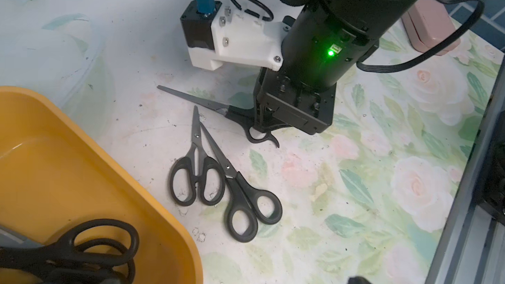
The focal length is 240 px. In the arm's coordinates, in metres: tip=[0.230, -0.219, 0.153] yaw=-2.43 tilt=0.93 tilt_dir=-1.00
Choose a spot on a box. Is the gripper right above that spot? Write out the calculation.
Box: at (12, 148)
Going straight down, the gripper lands at: (205, 274)
Gap right in the picture ≈ -0.191 m
Gap up in the picture ≈ 0.104 m
Picture right, in the arm's axes = (cos(yaw), sin(yaw)) = (cos(-2.43), sin(-2.43)) = (-0.757, -0.653)
Picture up, in the arm's axes = (-sin(yaw), cos(yaw)) = (0.653, -0.757)
Move = gap right × picture right + gap up × picture up = -0.191 × (-0.757, -0.653) + 0.104 × (0.653, -0.757) = (0.212, 0.046) m
Target = tip + move = (0.230, -0.219) + (0.212, 0.046) = (0.442, -0.173) m
Length of the move = √(0.212² + 0.046²) = 0.217 m
Lined up (within 0.02 m)? 0.217 ≥ 0.02, so no
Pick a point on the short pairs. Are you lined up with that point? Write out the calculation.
Short pairs: at (195, 170)
Going straight down, the gripper lands at: (205, 274)
Gap right in the picture ≈ -0.016 m
Gap up in the picture ≈ 0.095 m
Picture right, in the arm's axes = (cos(yaw), sin(yaw)) = (cos(-2.43), sin(-2.43)) = (-0.757, -0.653)
Picture up, in the arm's axes = (-sin(yaw), cos(yaw)) = (0.653, -0.757)
Move = gap right × picture right + gap up × picture up = -0.016 × (-0.757, -0.653) + 0.095 × (0.653, -0.757) = (0.074, -0.061) m
Target = tip + move = (0.230, -0.219) + (0.074, -0.061) = (0.304, -0.280) m
Length of the move = √(0.074² + (-0.061)²) = 0.096 m
Lined up (within 0.02 m)? 0.096 ≥ 0.02, so no
